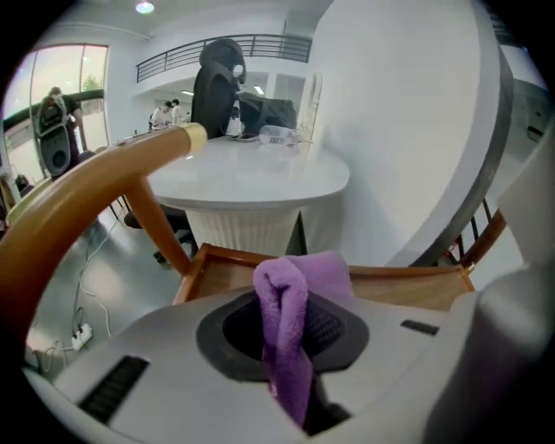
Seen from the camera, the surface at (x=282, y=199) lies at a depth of 0.11 m.
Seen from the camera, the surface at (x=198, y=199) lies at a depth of 0.09 m.
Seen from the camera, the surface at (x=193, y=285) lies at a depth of 0.11 m.
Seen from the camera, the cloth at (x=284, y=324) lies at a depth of 0.08 m.
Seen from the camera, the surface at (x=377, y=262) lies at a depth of 0.29 m.
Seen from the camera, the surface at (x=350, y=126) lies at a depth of 0.46 m.
